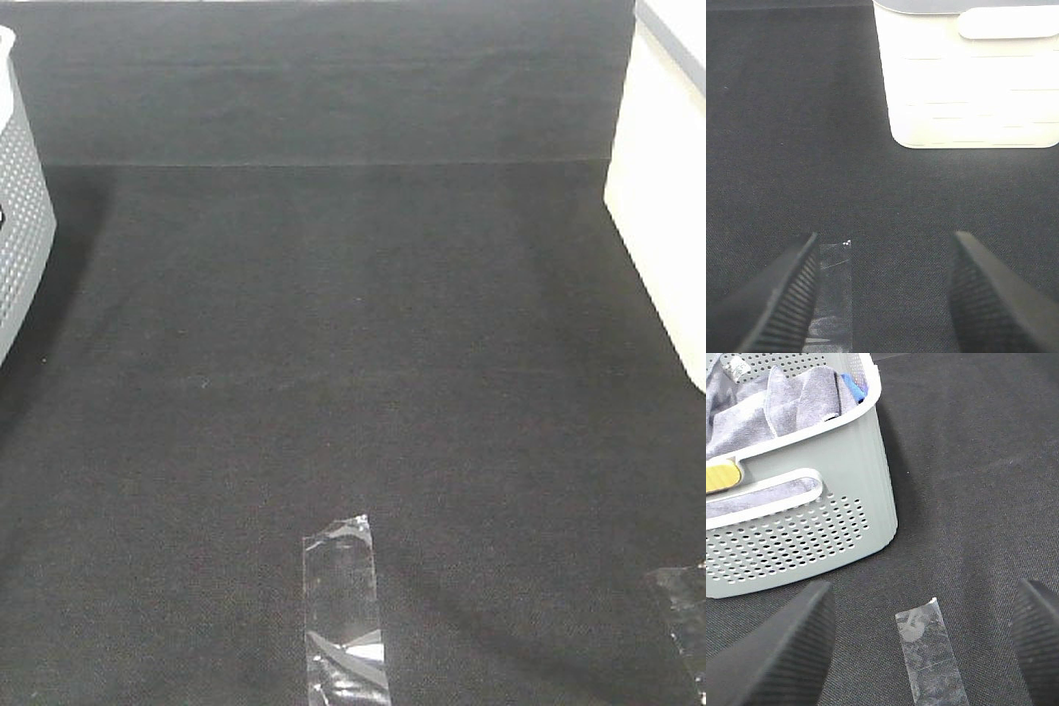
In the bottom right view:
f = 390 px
So is the towel at (756, 407) left of the fingers, or right of them?
(A) left
(B) right
Answer:
(A) left
Compute the up-down displacement of the towel at (756, 407) from the gripper's pointing axis in the gripper's own frame. In mm, please.
Answer:
12 mm up
how far is the towel at (756, 407) in front of gripper along the direction its pointing
(A) 243 mm
(B) 392 mm
Answer:
(B) 392 mm
